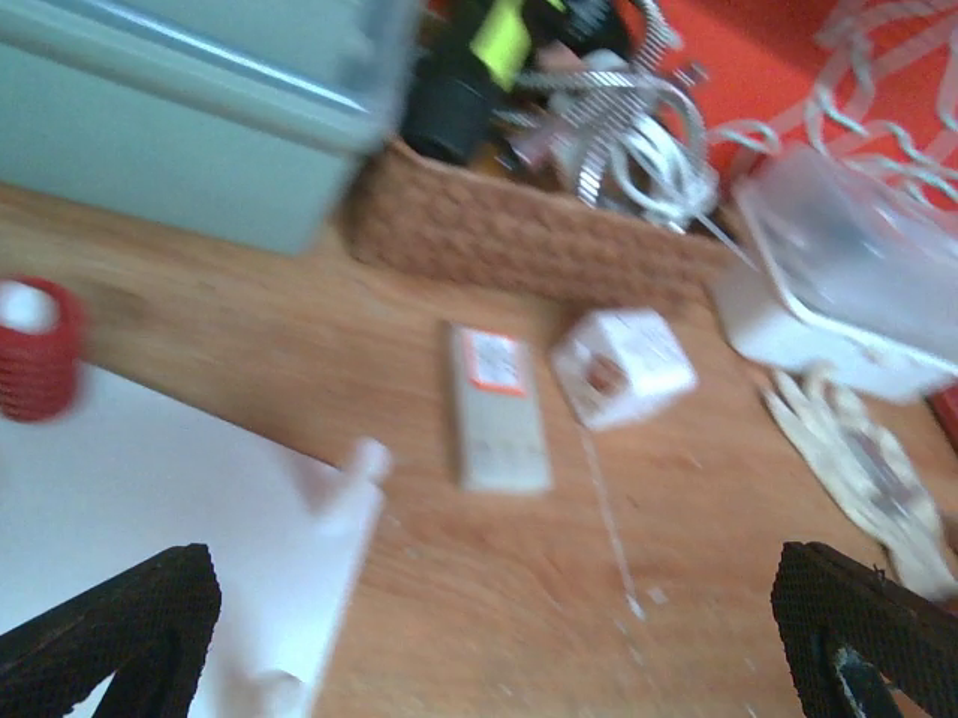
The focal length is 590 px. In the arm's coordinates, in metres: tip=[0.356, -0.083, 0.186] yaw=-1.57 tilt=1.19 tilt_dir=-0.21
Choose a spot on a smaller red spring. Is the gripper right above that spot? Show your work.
Smaller red spring: at (38, 362)
Spot straight below the gripper: below the picture
Offset right in the picture ≈ -0.109 m
Offset up in the picture ≈ 0.084 m
Picture right, in the arm's axes = (cos(yaw), sin(yaw)) = (cos(-1.57), sin(-1.57)) = (0.001, -1.000)
Picture up, in the arm's axes = (-sin(yaw), cos(yaw)) = (1.000, 0.001)
Move = offset right * picture right + offset up * picture up = -0.109 * (0.001, -1.000) + 0.084 * (1.000, 0.001) = (0.084, 0.109) m
Goal = tip + move = (0.356, -0.083) + (0.084, 0.109) = (0.440, 0.026) m
Distance to move = sqrt(0.084^2 + 0.109^2) = 0.138 m
Lined up (within 0.02 m)? 0.138 >= 0.02, so no
